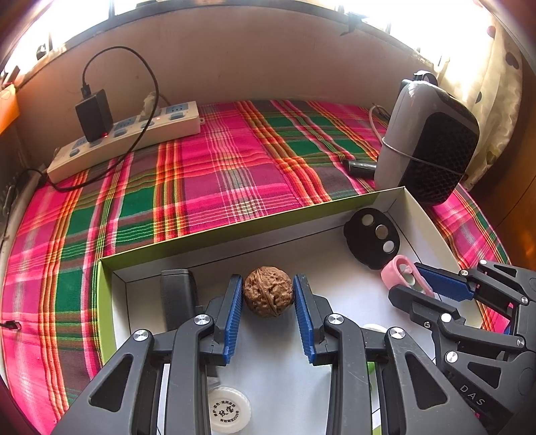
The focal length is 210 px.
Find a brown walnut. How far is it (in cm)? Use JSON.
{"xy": [268, 292], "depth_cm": 10.5}
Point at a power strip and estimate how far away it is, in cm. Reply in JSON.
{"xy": [127, 137], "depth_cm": 19.8}
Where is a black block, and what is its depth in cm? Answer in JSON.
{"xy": [178, 298], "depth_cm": 9.4}
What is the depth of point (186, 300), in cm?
9.4
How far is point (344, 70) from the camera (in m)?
0.32
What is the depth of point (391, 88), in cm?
36.7
